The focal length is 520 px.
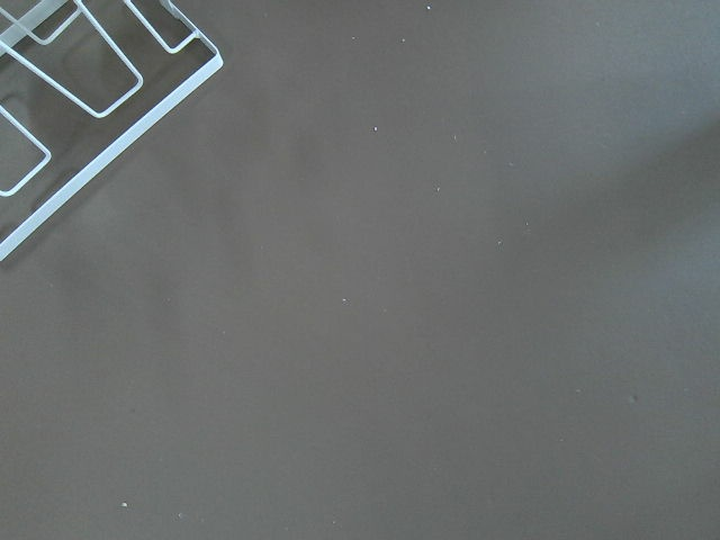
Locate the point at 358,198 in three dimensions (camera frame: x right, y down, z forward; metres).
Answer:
(-0.002, -0.056, 0.392)

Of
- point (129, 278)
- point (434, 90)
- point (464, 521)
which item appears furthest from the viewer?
point (434, 90)

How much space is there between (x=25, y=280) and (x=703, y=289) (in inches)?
19.48

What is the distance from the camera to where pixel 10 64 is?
1.333 feet

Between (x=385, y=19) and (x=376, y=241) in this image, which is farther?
(x=385, y=19)

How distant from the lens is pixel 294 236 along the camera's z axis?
386 mm

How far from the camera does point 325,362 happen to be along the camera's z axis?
37.1 cm

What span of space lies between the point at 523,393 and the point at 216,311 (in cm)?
22.6

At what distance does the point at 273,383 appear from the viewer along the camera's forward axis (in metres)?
0.368

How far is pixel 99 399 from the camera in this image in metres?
0.365

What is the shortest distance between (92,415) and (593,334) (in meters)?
0.358

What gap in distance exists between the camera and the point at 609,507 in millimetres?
356

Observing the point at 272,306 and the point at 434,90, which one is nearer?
the point at 272,306

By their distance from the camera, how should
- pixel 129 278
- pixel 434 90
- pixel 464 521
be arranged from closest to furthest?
1. pixel 464 521
2. pixel 129 278
3. pixel 434 90

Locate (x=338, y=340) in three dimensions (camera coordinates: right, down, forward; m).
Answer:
(-0.016, 0.048, 0.374)

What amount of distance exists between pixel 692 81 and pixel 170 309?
1.433 feet

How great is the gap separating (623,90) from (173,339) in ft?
1.278

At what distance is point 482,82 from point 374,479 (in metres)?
0.306

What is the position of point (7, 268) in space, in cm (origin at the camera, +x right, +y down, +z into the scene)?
(-25.8, -0.3, 38.0)

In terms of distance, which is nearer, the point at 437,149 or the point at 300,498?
the point at 300,498

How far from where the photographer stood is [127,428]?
0.362 meters

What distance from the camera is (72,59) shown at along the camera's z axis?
1.337ft

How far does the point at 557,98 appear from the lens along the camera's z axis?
0.406 m
